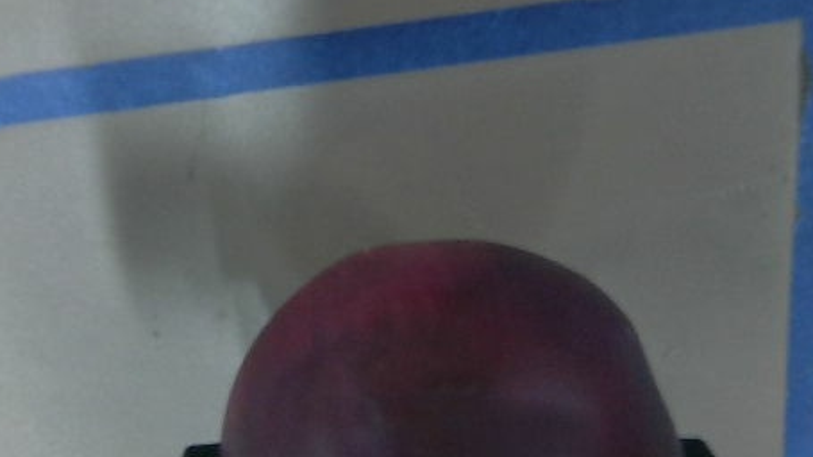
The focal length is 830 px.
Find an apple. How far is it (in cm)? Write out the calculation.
Location: (449, 431)
Edges: (224, 420), (670, 420)
Apparent span = 670 - 224 = 446 px
Real span ≈ 8.0 cm
Distance from the camera = focal length × real span / apparent span = 830 × 8.0 / 446 = 14.9 cm
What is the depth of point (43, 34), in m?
0.169
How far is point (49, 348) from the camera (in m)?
0.193
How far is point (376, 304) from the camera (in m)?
0.151
